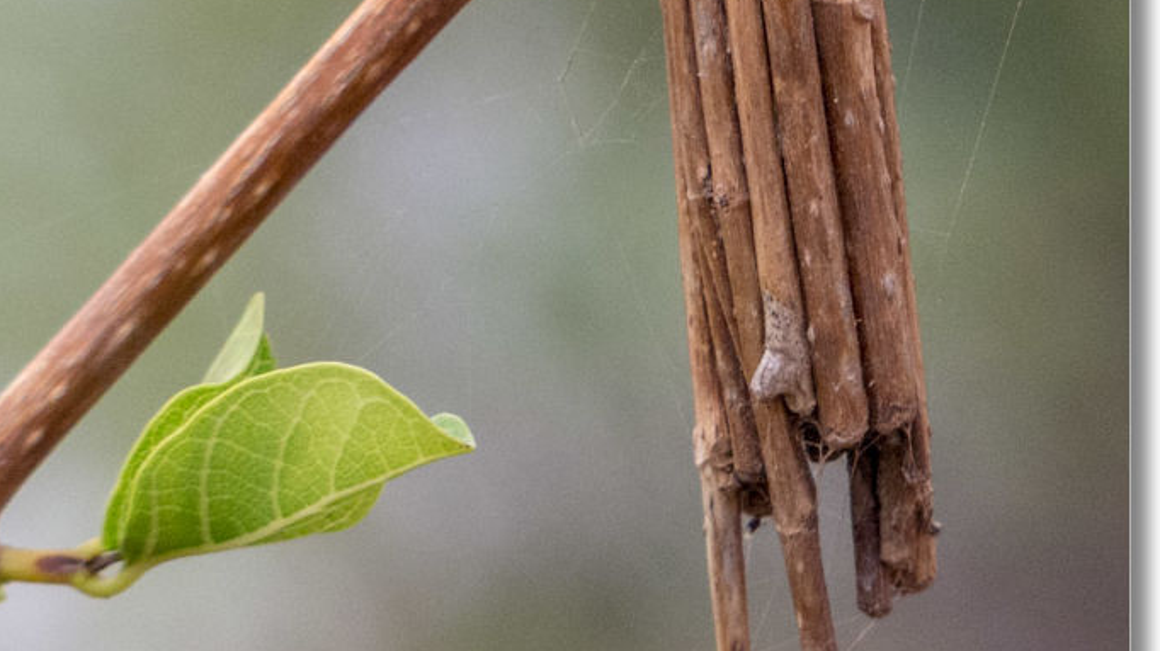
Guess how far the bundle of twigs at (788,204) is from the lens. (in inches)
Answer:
3.6
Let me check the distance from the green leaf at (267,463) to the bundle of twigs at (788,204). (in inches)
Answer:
1.0
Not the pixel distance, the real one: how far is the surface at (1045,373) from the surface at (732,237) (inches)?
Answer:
2.0
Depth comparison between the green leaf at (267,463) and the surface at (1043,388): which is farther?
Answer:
surface at (1043,388)
